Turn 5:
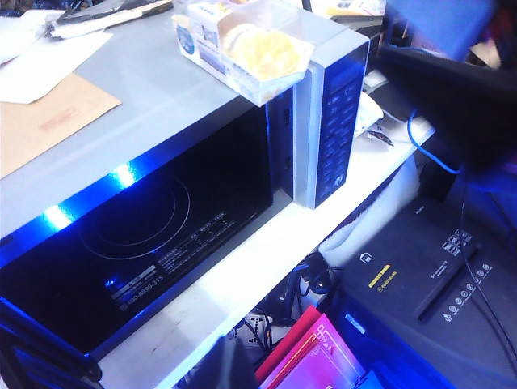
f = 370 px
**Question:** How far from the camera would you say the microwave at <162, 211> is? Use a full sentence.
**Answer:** The microwave at <162, 211> is at a depth of 54.1 cm.

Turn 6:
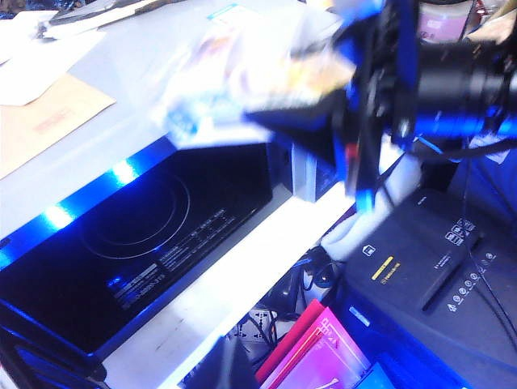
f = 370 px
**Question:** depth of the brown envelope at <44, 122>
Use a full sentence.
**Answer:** Measured from the camera, the brown envelope at <44, 122> is 33.0 cm away.

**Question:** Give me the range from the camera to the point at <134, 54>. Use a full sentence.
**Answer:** The camera sees the point at <134, 54> at a depth of 39.2 cm.

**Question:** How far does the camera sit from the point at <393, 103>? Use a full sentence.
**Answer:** The distance from the camera to the point at <393, 103> is 21.7 cm.

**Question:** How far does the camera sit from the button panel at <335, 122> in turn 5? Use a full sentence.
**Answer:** The distance between the lens and the button panel at <335, 122> in turn 5 is 45.1 cm.

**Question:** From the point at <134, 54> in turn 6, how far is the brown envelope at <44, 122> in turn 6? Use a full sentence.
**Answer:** Measured point to point, the point at <134, 54> in turn 6 and the brown envelope at <44, 122> in turn 6 are 11.9 cm apart.

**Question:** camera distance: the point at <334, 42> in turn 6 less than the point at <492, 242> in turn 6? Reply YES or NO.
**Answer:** YES

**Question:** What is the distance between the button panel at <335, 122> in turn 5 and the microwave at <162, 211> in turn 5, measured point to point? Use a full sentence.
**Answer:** A straight line from the button panel at <335, 122> in turn 5 to the microwave at <162, 211> in turn 5 would be 27.8 cm long.

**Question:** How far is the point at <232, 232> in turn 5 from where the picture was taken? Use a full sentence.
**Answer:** The range from the camera to the point at <232, 232> in turn 5 is 51.5 cm.

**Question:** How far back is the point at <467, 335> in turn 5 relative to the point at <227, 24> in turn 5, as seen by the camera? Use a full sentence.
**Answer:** With the point at <227, 24> in turn 5 set to zero depth, the point at <467, 335> in turn 5 sits at 35.3 cm.

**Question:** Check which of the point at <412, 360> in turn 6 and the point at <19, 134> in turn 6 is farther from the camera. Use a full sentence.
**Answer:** Depth comparison of the point at <412, 360> in turn 6 and the point at <19, 134> in turn 6: the farther is the point at <412, 360> in turn 6.

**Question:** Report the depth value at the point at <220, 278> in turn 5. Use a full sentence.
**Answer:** The point at <220, 278> in turn 5 lies at roughly 51.5 cm from the camera.

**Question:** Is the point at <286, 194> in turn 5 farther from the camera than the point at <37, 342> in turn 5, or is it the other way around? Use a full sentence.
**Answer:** Of the point at <286, 194> in turn 5 and the point at <37, 342> in turn 5, the one with the larger depth is the point at <286, 194> in turn 5.

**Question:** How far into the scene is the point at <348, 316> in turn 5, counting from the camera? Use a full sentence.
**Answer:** Along the camera's viewing axis, the point at <348, 316> in turn 5 is 78.8 cm out.

